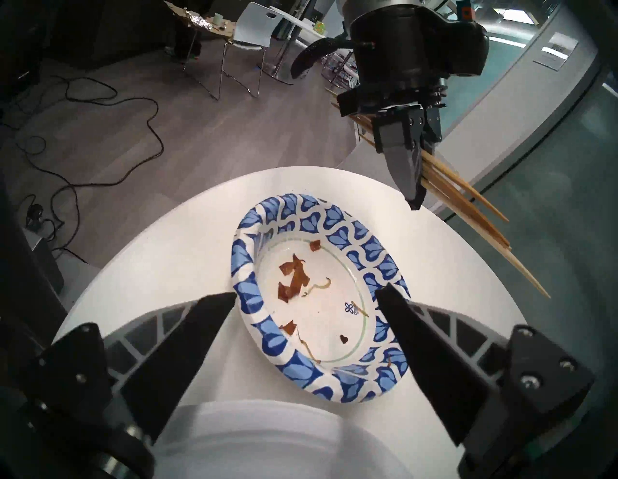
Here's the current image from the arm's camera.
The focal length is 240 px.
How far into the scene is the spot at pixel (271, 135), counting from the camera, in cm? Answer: 197.8 cm
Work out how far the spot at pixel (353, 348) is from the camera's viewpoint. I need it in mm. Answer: 205 mm
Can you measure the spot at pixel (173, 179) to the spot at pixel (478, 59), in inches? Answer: 52.4 in
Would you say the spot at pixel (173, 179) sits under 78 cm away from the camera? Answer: no
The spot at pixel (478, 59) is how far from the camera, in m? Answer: 0.134 m
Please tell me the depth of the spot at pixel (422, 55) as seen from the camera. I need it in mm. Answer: 158 mm
